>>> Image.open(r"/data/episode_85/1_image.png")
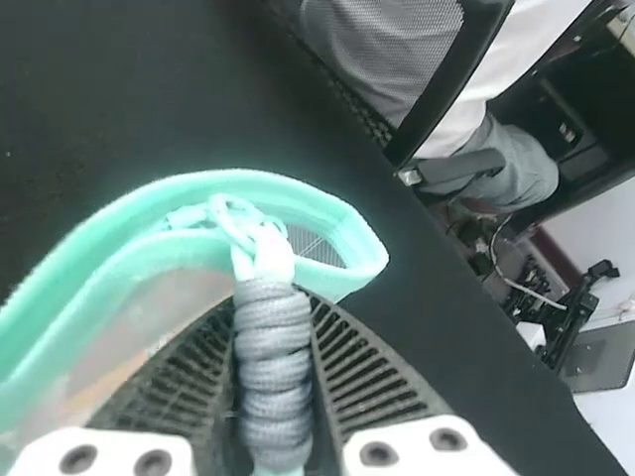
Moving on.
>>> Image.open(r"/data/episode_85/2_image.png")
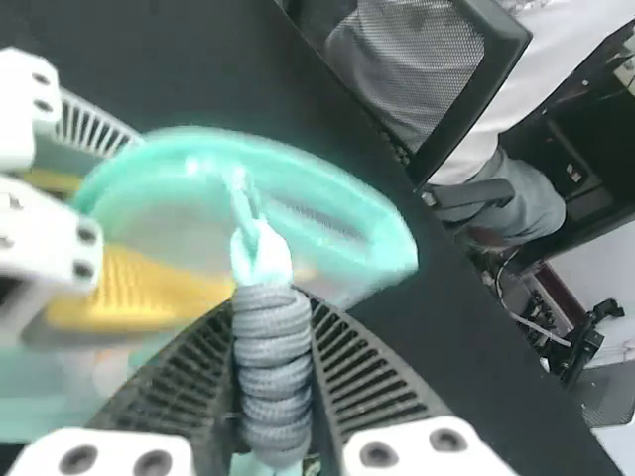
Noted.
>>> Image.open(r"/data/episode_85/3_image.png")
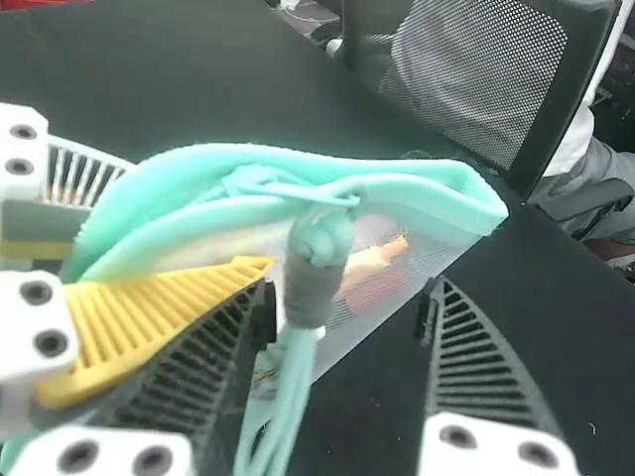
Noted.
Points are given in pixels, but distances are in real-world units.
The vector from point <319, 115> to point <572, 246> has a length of 29.8 cm.
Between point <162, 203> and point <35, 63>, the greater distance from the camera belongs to point <35, 63>.
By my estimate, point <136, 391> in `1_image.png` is 8.7 cm from the camera.
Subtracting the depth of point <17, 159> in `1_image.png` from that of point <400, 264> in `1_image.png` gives 11.6 cm.
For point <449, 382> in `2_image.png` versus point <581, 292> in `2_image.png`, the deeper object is point <581, 292> in `2_image.png`.
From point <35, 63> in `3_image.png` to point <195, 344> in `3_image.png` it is 51.7 cm.
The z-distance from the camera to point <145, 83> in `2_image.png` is 42.6 cm.
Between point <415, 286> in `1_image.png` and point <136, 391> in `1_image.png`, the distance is 37.6 cm.
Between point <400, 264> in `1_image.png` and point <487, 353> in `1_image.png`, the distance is 12.2 cm.
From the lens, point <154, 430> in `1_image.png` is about 8.0 cm away.
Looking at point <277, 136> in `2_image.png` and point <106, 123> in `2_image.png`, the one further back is point <277, 136> in `2_image.png`.
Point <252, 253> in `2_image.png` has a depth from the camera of 11.3 cm.
